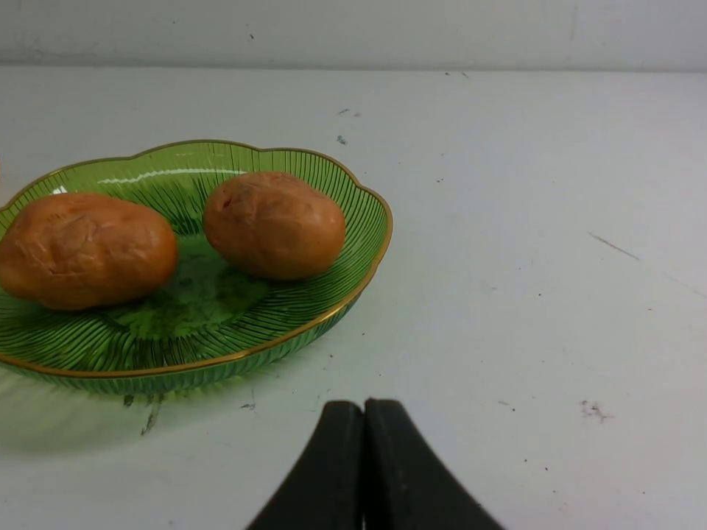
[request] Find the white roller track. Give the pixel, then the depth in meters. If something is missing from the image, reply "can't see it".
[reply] can't see it
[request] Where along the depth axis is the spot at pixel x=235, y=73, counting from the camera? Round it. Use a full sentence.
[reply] In camera coordinates, the spot at pixel x=235, y=73 has a depth of 0.74 metres.
